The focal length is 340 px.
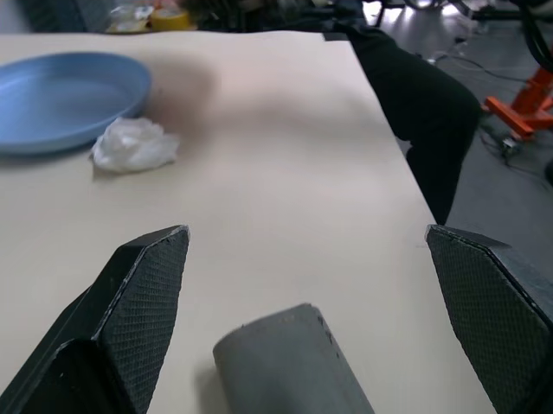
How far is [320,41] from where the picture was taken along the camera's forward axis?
20.92 inches

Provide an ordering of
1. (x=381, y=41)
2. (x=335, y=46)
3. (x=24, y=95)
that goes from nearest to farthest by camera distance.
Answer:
(x=24, y=95) < (x=335, y=46) < (x=381, y=41)

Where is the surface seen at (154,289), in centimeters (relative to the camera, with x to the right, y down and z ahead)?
(-2.7, 1.8, 7.6)

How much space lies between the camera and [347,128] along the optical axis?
1.144 ft

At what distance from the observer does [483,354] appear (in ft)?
0.24

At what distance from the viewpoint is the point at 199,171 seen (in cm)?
29.8

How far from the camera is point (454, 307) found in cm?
8.8

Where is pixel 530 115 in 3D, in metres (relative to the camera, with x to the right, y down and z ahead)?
(0.926, -0.335, 1.227)

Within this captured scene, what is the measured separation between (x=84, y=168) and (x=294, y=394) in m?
0.27

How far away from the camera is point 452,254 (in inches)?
3.45

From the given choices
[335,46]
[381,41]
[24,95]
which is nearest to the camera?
[24,95]

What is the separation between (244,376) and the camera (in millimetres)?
150

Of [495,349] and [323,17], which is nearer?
[495,349]

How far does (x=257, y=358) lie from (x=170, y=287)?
8.6cm

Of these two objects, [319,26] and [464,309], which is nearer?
[464,309]

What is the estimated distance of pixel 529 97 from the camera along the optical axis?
1.20 meters

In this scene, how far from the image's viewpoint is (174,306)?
88 millimetres

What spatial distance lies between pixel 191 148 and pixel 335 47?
313mm

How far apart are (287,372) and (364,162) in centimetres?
20.9

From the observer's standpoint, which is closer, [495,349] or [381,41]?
[495,349]

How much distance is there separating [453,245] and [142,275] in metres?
0.07

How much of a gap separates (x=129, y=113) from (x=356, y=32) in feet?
2.34

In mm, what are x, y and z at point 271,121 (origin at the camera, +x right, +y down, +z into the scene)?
(-6, -89, 354)
